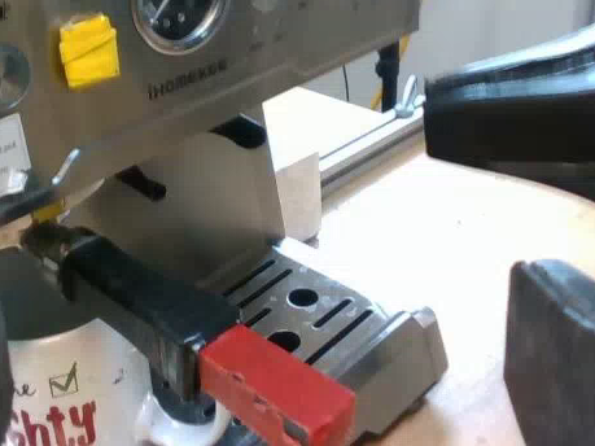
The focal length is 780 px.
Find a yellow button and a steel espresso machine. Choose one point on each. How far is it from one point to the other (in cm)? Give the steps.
Yellow button: pixel (88, 49), depth ≈ 25.7 cm
Steel espresso machine: pixel (62, 17), depth ≈ 24.9 cm
Difference across the image ≈ 1.1 cm
Depth difference = 25.7 − 24.9 = 0.8 cm
Straight-line distance = √(difference across the image² + depth difference²) = √(1.1² + 0.8²) = 1.4 cm
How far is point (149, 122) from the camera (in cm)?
29.1
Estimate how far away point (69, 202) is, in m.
0.29
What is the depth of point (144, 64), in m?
0.28
